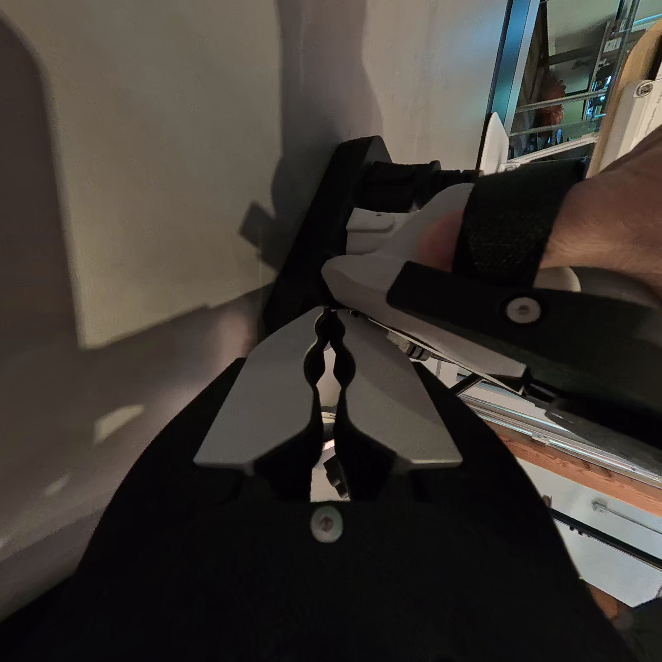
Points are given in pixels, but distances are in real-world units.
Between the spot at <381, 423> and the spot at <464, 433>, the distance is 2.1 cm.
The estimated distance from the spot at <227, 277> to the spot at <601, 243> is 12.4 cm.
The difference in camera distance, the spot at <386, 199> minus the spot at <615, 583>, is -329.0 cm.
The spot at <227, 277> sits 12.4 cm from the camera.
